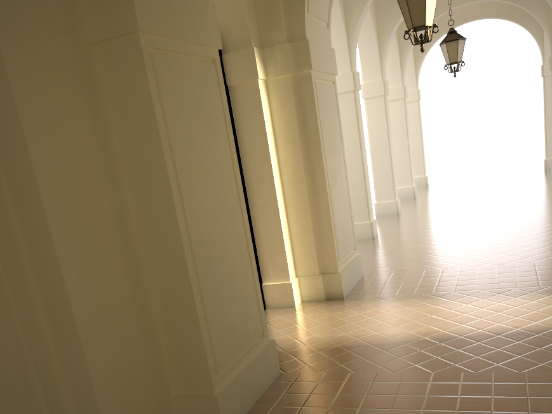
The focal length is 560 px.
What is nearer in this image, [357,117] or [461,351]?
[461,351]

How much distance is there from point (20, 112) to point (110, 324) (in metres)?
1.71

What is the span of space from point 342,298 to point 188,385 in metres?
4.46

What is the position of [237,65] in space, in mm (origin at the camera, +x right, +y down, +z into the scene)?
(-566, -2063, 8766)

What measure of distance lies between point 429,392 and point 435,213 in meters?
11.9

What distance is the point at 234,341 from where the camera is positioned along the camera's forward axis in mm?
5469

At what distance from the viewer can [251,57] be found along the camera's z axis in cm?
868

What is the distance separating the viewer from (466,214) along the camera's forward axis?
50.7 feet

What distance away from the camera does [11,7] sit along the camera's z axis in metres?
4.10

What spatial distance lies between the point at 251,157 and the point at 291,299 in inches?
92.0

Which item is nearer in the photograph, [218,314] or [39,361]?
[39,361]

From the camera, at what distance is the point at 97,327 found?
434 cm

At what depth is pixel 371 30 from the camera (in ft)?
55.6

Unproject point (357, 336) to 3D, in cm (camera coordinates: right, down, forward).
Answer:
(107, 169, 715)

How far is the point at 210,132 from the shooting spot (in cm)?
560

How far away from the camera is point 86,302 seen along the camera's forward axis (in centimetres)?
427

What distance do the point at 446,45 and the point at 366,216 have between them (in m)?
4.48

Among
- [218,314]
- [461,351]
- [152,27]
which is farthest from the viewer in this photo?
[461,351]

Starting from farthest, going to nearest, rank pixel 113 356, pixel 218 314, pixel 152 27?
pixel 218 314
pixel 152 27
pixel 113 356

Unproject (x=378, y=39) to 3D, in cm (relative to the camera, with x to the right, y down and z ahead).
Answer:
(298, -476, 1728)

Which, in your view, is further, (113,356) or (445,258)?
(445,258)

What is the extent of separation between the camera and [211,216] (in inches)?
212

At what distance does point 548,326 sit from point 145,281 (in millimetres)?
4719
